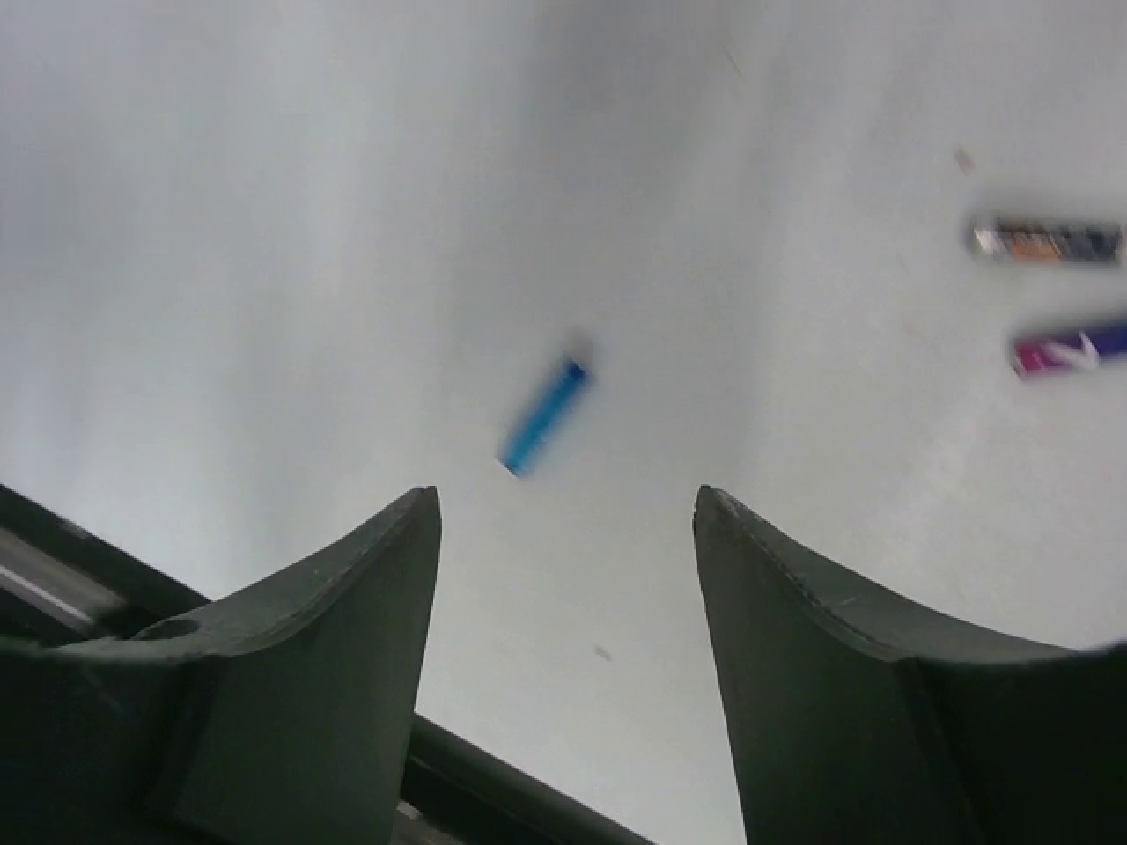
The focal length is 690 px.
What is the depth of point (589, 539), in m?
0.239
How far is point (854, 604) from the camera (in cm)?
8.5
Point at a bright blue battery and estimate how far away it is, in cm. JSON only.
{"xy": [569, 379], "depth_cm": 22.9}
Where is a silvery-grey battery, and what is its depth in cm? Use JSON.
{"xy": [1008, 238], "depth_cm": 18.3}
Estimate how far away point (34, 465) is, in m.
0.313
